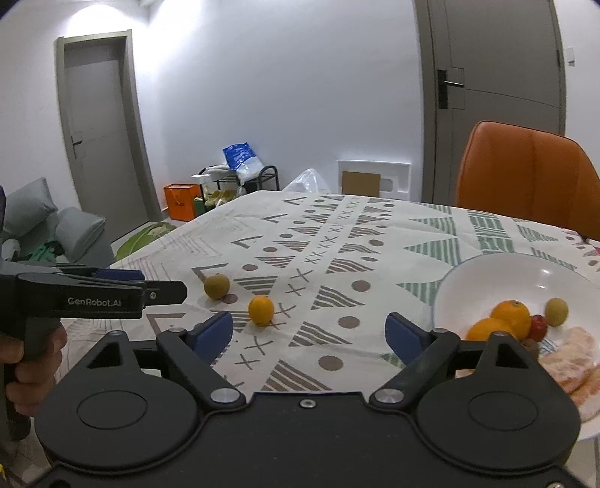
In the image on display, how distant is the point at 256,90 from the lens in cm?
172.1

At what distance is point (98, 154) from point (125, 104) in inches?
21.47

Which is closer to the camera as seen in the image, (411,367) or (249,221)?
(411,367)

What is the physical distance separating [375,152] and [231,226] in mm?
1375

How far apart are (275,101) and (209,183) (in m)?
0.785

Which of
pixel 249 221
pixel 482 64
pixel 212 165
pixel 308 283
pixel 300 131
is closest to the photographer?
pixel 308 283

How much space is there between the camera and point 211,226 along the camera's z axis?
1.475ft

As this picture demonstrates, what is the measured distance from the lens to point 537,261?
0.701ft

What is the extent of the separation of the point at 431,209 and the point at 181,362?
447mm

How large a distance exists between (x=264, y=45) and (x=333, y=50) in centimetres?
50.5

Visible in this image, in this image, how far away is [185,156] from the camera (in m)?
2.290

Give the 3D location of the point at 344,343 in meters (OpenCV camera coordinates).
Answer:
(0.030, 0.077, 0.216)

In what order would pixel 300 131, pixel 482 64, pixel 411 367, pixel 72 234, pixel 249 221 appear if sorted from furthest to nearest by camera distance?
pixel 300 131 > pixel 72 234 > pixel 482 64 > pixel 249 221 > pixel 411 367

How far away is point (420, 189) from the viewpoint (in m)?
1.562

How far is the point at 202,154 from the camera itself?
86.07 inches

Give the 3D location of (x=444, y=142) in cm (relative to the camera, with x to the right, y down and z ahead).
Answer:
(76.9, -59.5, 137.2)

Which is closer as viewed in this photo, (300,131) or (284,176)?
(300,131)

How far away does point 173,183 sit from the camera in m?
2.498

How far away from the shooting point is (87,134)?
5.819ft

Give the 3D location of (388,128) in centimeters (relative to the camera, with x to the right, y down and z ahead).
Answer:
(46.9, -69.6, 148.9)

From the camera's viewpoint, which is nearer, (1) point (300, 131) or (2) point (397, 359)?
(2) point (397, 359)

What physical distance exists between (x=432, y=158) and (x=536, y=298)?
1.451 meters

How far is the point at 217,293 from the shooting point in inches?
10.77
